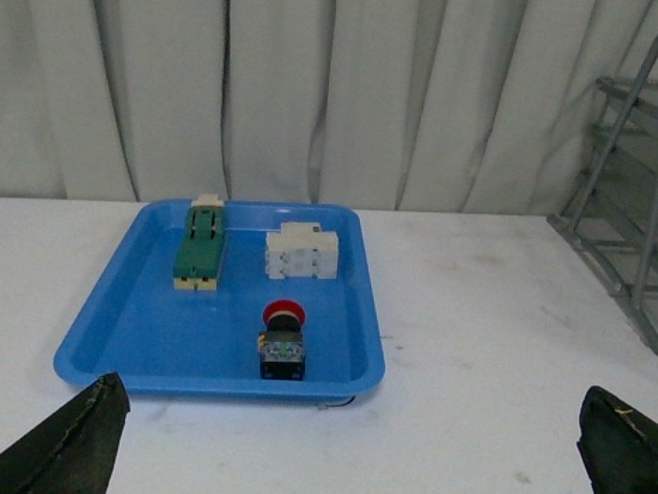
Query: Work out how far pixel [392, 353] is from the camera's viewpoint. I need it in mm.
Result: 508 mm
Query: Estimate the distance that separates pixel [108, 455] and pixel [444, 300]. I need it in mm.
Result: 523 mm
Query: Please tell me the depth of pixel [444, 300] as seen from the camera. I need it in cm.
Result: 58.9 cm
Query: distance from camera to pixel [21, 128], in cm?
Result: 66.6 cm
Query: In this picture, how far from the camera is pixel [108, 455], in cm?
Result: 9.0 cm
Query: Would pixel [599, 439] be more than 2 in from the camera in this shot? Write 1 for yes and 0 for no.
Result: 1
